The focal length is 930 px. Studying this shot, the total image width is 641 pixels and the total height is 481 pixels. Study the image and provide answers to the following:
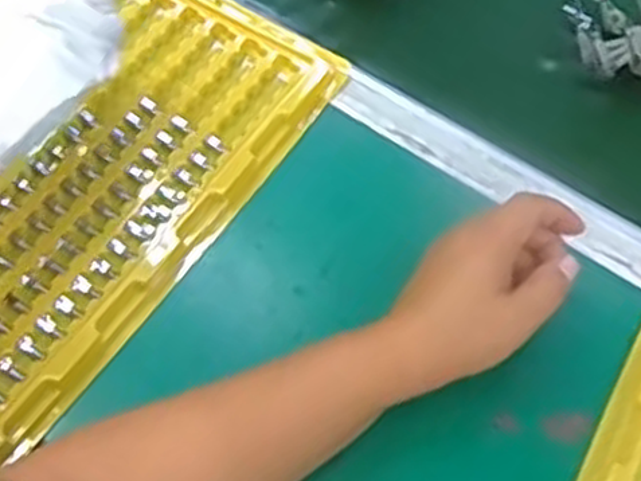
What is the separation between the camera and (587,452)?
0.540 meters

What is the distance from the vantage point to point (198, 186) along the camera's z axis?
1.941 feet

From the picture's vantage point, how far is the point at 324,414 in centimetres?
48.8

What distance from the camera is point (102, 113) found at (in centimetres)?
63.3

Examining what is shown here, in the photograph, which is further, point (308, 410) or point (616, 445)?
point (616, 445)

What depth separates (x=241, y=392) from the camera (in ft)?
1.561

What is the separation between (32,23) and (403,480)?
1.056 ft

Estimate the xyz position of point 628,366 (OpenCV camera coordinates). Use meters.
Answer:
(0.172, 0.070, 0.567)

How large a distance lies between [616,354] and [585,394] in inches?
1.33

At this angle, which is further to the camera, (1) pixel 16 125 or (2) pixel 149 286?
(2) pixel 149 286

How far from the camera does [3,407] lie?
1.653 feet

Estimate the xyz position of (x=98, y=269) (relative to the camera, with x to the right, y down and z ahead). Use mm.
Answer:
(-135, 18, 555)

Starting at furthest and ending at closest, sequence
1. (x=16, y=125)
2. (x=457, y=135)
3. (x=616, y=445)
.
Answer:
(x=457, y=135)
(x=616, y=445)
(x=16, y=125)

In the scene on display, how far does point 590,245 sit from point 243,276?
212 millimetres

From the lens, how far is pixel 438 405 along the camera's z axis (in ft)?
1.793

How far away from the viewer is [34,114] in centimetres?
48.6

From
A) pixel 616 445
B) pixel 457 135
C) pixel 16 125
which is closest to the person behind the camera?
pixel 16 125

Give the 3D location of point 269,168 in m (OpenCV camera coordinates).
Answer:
(-0.035, -0.048, 0.612)

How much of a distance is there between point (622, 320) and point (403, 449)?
160mm

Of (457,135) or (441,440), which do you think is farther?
(457,135)

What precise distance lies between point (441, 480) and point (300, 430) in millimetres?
91

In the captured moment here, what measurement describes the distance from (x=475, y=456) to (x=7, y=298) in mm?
282

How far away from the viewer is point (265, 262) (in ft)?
1.912
